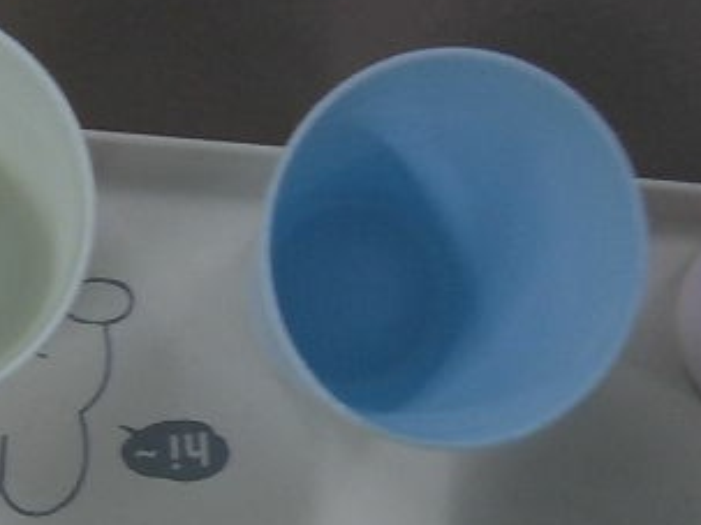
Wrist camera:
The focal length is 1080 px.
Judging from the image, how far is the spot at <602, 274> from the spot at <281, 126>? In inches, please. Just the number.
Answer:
4.2
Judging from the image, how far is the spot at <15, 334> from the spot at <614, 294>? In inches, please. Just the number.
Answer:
5.6
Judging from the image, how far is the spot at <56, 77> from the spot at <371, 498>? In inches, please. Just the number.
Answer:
5.5
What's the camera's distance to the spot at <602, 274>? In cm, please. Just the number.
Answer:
22.8
